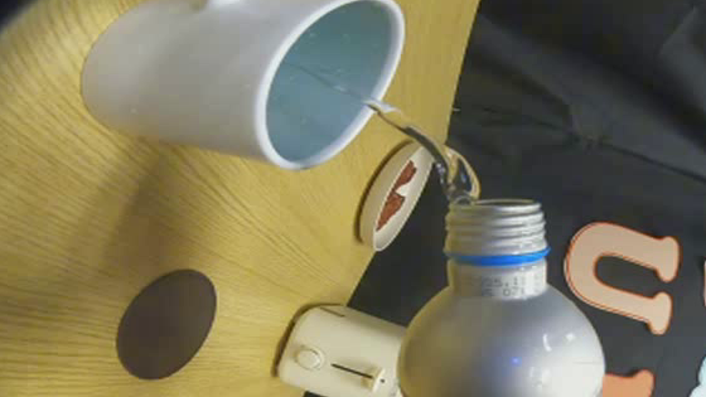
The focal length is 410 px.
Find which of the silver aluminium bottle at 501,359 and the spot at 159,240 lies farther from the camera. The spot at 159,240.
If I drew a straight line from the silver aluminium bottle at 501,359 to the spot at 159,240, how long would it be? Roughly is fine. 18 centimetres.
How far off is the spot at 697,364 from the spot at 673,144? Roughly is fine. 65 centimetres.
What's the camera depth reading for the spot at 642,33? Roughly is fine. 59 centimetres.
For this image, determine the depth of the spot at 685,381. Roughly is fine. 64 centimetres.
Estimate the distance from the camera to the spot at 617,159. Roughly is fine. 87 centimetres.
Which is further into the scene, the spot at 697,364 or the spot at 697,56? The spot at 697,364.
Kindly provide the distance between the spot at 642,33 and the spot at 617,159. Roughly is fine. 41 centimetres.
